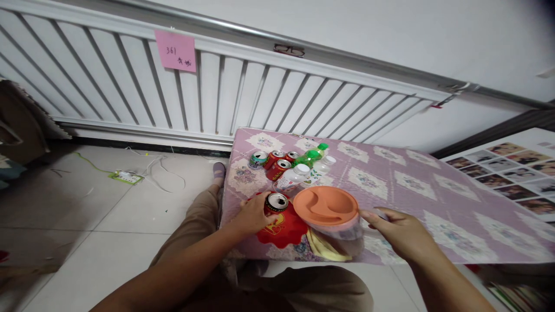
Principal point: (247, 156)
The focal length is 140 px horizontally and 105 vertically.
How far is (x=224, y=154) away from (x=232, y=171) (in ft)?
2.892

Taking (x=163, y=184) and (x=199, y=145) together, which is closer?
(x=163, y=184)

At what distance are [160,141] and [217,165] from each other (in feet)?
1.698

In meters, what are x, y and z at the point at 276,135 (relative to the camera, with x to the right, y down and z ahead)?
(0.187, -0.178, 0.864)

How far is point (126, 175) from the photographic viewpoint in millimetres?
895

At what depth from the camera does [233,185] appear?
499 millimetres

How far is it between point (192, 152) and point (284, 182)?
0.978m

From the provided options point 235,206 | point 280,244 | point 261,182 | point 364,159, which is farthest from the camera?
point 364,159

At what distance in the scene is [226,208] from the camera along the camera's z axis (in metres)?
0.424

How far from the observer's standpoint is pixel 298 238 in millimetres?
363

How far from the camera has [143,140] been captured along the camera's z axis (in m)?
1.032

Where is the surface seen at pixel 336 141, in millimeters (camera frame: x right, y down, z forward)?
(638, -141, 972)

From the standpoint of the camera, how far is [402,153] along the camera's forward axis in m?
1.025

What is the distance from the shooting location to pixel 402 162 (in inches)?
35.19

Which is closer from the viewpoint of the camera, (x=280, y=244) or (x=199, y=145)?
(x=280, y=244)

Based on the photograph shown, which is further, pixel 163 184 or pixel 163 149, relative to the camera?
pixel 163 149

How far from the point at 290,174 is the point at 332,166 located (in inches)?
15.93

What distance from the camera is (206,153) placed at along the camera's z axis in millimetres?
1239

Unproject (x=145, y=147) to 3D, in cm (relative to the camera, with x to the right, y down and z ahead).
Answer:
(-87.6, -10.3, 117.1)

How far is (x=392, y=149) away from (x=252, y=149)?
1.153 m

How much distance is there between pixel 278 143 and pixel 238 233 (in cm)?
61.5

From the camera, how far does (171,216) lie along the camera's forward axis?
81.3 cm

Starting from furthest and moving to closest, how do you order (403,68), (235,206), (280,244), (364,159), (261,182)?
(364,159), (403,68), (261,182), (235,206), (280,244)
